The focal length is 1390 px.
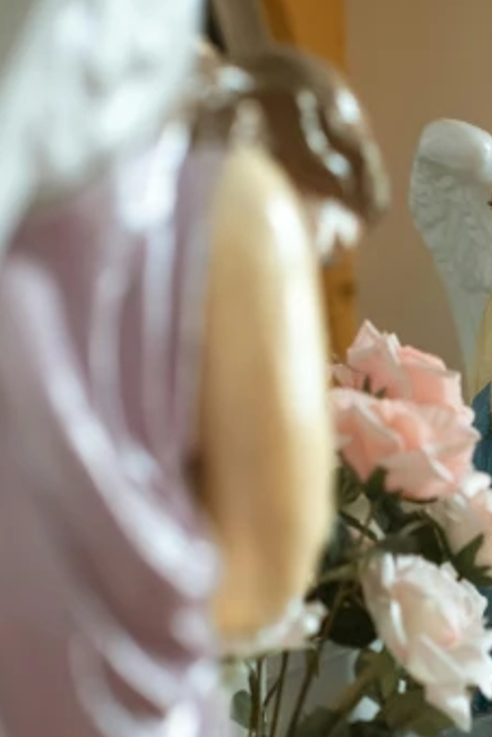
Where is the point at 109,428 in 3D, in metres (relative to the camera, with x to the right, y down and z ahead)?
(-0.04, 0.02, 0.39)

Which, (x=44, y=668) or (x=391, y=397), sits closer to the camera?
(x=44, y=668)

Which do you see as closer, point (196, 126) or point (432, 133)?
point (196, 126)

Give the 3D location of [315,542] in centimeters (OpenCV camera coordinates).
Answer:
(2, 6, 44)

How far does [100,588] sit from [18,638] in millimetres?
27

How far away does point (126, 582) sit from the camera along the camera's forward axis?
0.38 metres

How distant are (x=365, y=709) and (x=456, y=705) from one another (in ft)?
0.88

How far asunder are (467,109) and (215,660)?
1.93m

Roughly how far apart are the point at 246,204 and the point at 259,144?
63 mm

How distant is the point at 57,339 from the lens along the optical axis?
383 millimetres

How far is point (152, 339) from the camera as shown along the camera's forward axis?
1.32 feet

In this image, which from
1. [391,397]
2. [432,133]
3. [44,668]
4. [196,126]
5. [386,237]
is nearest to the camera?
[44,668]

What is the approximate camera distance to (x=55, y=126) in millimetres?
381

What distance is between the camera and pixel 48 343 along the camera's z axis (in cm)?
38

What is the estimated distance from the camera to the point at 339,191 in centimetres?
51

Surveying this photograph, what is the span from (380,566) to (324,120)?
0.78ft

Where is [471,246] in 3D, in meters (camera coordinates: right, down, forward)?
(0.27, -0.15, 1.70)

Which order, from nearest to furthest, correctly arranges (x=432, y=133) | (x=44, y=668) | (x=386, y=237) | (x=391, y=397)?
(x=44, y=668)
(x=391, y=397)
(x=432, y=133)
(x=386, y=237)

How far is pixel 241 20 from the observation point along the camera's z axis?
6.91 ft

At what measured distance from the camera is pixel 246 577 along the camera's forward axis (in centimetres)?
44

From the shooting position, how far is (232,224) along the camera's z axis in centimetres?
42

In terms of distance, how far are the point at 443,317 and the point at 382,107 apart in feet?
1.19

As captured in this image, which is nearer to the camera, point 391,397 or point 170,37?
point 170,37
